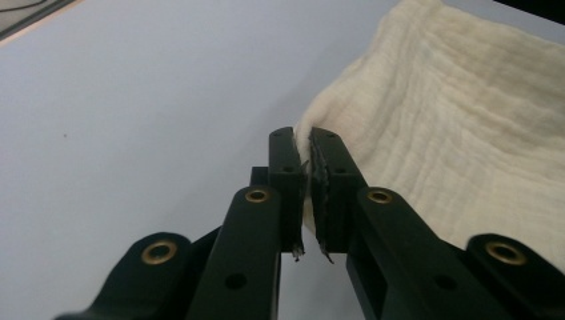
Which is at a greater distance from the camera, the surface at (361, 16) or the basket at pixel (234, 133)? Not in frame
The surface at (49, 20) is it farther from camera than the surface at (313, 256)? Yes
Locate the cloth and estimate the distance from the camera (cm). (453, 114), 20 centimeters
